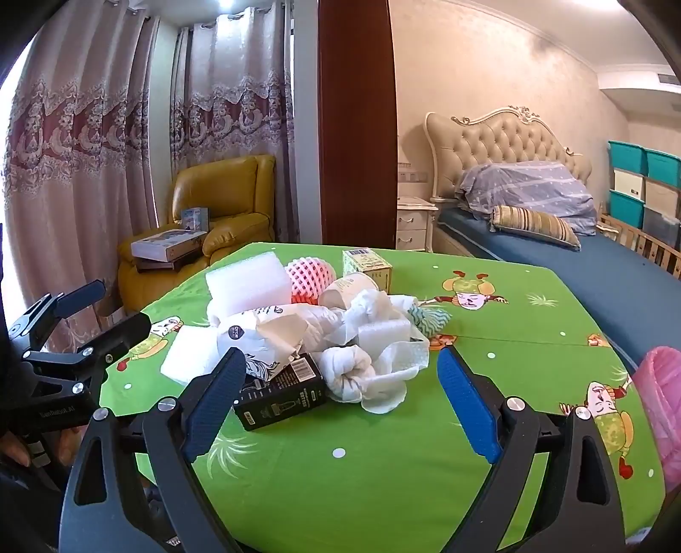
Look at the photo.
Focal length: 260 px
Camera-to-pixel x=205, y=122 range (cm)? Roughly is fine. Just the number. 163
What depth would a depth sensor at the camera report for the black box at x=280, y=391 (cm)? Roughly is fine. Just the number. 20
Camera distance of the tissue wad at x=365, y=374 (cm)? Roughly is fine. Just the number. 22
